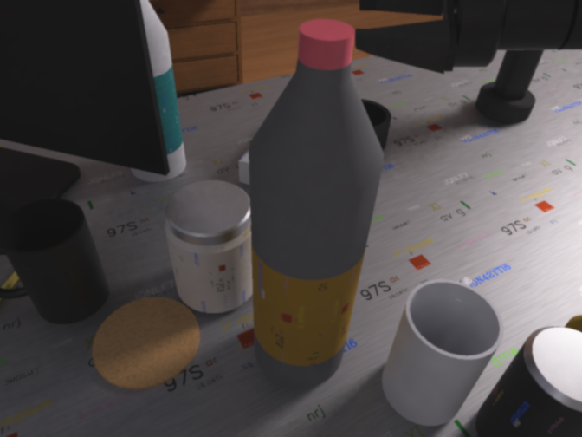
<question>How far into the scene is the coaster at [145, 342], counting from the camera (cm)? Tell me briefly.</question>
<answer>Approximately 45.4 cm.</answer>
<question>how far away is the can at [553, 388] from the camera in this shot
In cm, please. Tell me briefly.</question>
<answer>I'd estimate 30.7 cm.</answer>
<question>Along the viewing direction, how far away is the mug at [432, 371] (cm)? Tell me briefly.</question>
<answer>35.4 cm or so.</answer>
<question>hey which is further back, the spot at pixel [436, 25] or the jar at [210, 244]
Tell me briefly.</question>
<answer>The more distant is the jar at [210, 244].</answer>
<question>Between the spot at pixel [289, 133] and the spot at pixel [442, 391], which is further from where the shot was taken? Tell me briefly.</question>
<answer>That's the spot at pixel [442, 391].</answer>
<question>Give the depth of the spot at pixel [214, 383] relative to the camera. In cm, please. Tell me briefly.</question>
<answer>Depth: 43.0 cm.</answer>
<question>How far apart, point to point, are the can at [553, 388] and the coaster at [145, 342] (cm)? Tell me briefly.</question>
<answer>Close to 34.7 cm.</answer>
